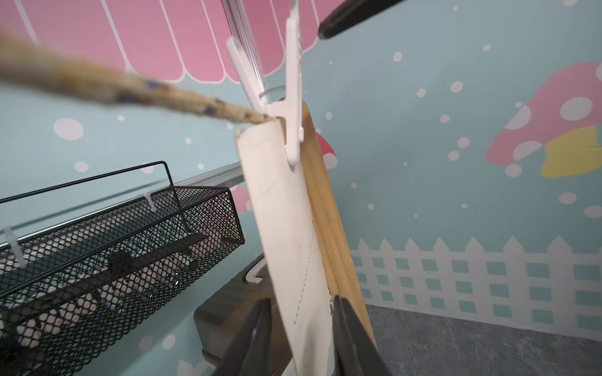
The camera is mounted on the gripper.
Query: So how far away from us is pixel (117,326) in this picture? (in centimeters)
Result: Roughly 20.0 cm.
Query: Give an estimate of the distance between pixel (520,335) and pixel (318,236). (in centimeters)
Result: Close to 49.8 cm.
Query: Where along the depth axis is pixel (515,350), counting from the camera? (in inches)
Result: It's about 15.4 in away.
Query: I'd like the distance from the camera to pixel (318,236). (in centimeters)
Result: Estimated at 18.4 cm.
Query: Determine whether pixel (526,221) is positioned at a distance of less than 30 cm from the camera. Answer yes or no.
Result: no
